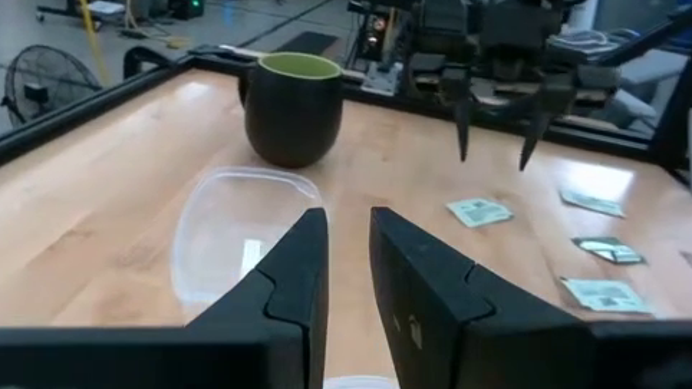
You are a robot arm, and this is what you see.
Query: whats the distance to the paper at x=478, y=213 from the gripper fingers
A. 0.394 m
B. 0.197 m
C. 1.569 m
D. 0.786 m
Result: A.
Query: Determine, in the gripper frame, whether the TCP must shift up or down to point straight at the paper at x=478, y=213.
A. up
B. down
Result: B.
